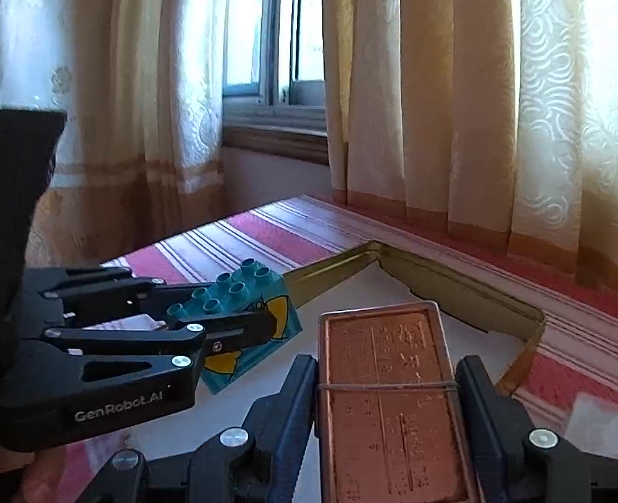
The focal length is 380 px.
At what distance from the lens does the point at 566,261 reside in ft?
1.223

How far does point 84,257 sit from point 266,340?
107.6cm

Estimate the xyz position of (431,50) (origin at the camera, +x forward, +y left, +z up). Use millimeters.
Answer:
(408, -141, 254)

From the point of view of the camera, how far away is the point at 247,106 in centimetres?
93.4

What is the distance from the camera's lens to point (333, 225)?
560mm

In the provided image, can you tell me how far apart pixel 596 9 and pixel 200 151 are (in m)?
0.862

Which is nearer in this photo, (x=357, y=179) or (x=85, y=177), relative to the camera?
(x=357, y=179)

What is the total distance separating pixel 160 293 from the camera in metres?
0.186

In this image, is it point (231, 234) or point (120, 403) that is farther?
point (231, 234)

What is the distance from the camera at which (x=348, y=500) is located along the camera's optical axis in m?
0.078

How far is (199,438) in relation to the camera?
0.223m

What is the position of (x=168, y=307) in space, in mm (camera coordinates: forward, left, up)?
(188, 75, -28)

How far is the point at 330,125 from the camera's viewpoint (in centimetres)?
60.0

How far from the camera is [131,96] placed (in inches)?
38.98

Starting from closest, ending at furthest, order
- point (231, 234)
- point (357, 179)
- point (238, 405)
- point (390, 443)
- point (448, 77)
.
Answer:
point (390, 443)
point (238, 405)
point (448, 77)
point (231, 234)
point (357, 179)

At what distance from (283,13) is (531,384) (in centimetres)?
90.6

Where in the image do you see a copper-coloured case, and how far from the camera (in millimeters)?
[394, 410], 95 millimeters

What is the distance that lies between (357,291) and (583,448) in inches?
9.62
